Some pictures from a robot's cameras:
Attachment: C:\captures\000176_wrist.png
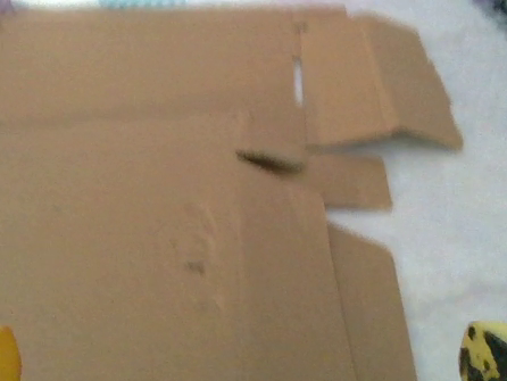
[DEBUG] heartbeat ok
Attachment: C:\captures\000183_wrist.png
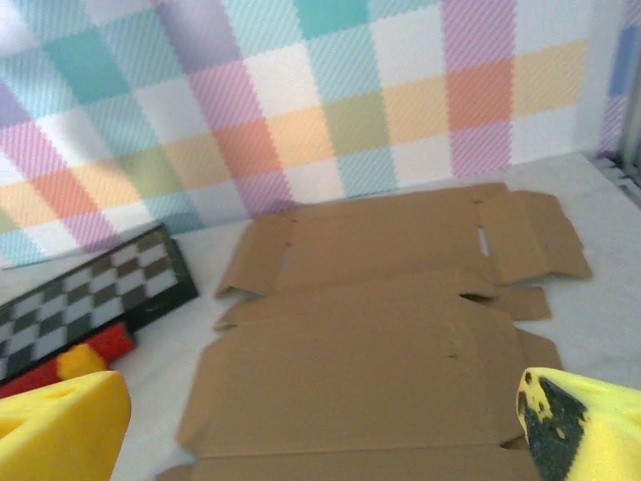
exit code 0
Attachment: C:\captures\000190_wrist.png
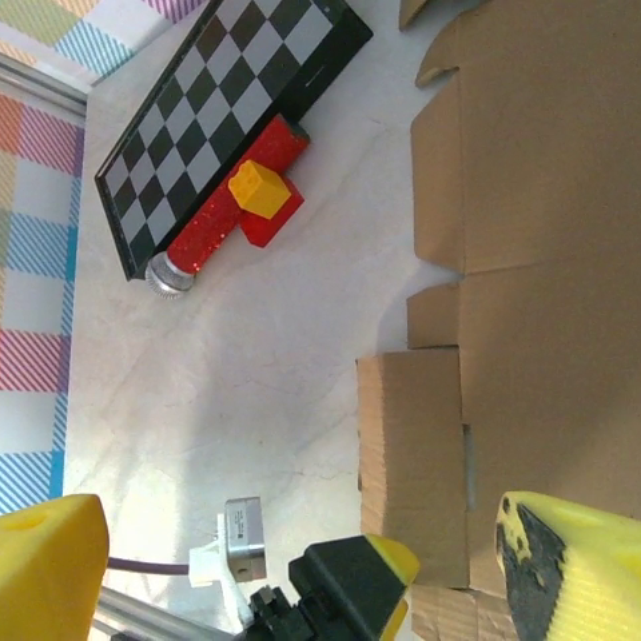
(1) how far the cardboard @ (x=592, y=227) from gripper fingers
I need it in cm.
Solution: Something like 31.2 cm.
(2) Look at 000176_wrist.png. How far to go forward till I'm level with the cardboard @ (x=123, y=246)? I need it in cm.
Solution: It's 11.5 cm.
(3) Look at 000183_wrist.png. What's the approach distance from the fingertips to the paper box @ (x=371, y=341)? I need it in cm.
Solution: The paper box @ (x=371, y=341) is 27.5 cm ahead.
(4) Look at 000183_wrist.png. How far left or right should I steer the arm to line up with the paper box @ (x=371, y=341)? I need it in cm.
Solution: Something like 5.8 cm to the right.
